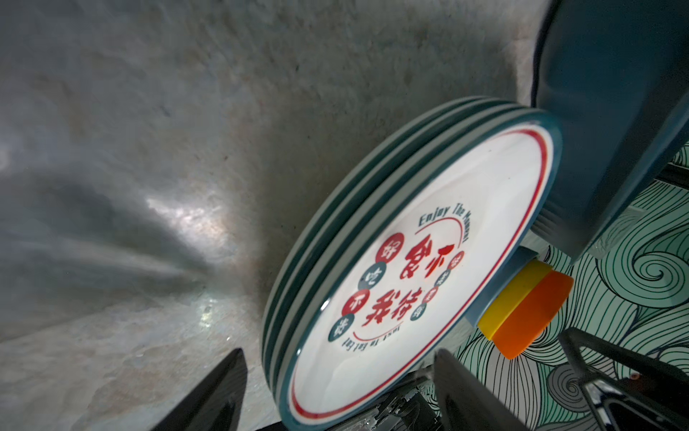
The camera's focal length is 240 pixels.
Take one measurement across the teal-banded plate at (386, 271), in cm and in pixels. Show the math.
Actual size ≈ 14.1 cm
Edges: (276, 402), (518, 106)
Apparent size = sqrt((518 - 276)^2 + (402 - 106)^2) = 382 px
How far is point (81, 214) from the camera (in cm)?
6.5
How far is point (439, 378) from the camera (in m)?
0.089
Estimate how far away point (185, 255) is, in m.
0.088
